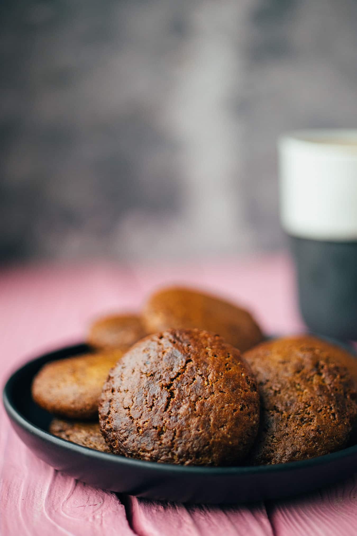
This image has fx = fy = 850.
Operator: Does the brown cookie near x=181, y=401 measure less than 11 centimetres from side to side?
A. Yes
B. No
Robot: A.
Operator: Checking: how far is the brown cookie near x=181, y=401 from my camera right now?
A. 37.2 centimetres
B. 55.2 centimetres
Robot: A.
